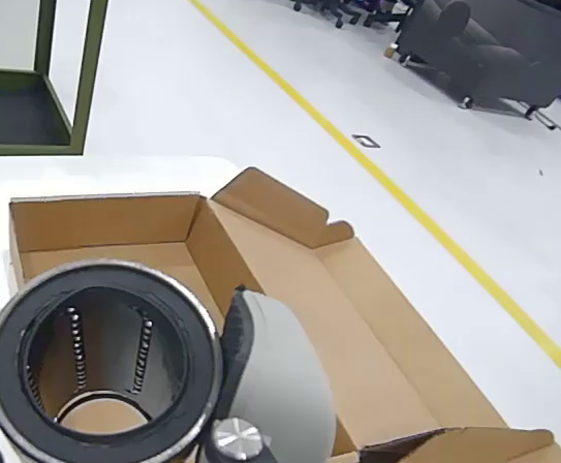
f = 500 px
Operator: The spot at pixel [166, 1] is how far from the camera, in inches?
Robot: 145 inches
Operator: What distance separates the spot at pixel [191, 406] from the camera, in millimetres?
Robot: 98 millimetres
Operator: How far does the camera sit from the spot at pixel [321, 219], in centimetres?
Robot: 69 centimetres
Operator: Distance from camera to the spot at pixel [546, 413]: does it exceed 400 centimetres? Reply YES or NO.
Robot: NO
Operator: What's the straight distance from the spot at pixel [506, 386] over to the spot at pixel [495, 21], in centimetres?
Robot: 289 centimetres
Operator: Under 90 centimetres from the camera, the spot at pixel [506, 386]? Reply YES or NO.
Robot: NO
